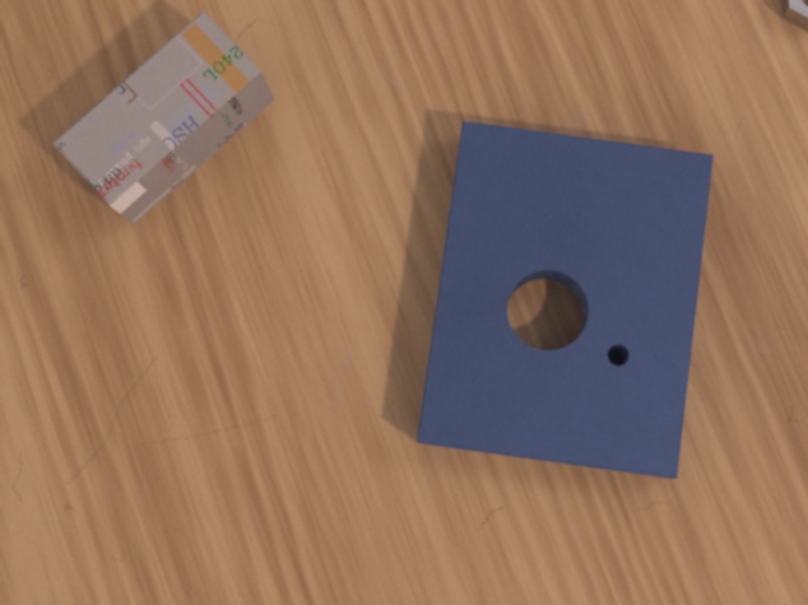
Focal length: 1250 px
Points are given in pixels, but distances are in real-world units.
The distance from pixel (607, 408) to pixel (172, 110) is 16.4cm.
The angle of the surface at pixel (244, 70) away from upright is 89 deg.
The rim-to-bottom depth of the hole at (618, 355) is 1.2cm.
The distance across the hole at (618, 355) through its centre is 0.7cm.
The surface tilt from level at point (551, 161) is 0 deg.
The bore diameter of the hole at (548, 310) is 2.5cm.
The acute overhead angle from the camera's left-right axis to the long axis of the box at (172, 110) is 43 deg.
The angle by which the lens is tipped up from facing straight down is 8 deg.
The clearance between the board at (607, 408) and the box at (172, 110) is 6.4cm.
